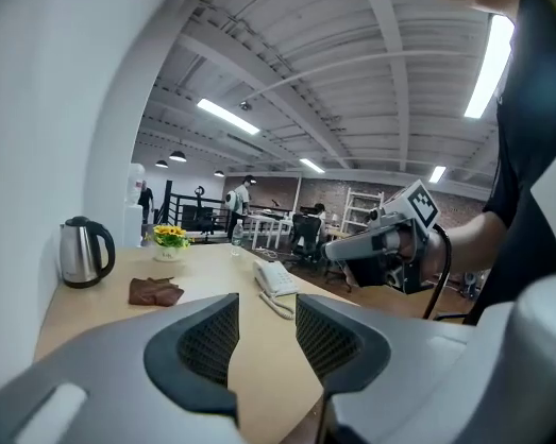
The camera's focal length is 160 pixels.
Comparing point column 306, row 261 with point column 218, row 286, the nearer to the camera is point column 218, row 286.
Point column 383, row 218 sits two hundred twenty-six millimetres from the camera.
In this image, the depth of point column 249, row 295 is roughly five hundred eighty-four millimetres.
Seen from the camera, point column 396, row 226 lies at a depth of one hundred ninety-nine millimetres.
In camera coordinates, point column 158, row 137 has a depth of four thousand one hundred ninety-four millimetres.
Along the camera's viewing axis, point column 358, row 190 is four thousand seven hundred one millimetres out.
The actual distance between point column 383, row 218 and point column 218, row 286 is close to six hundred nine millimetres.
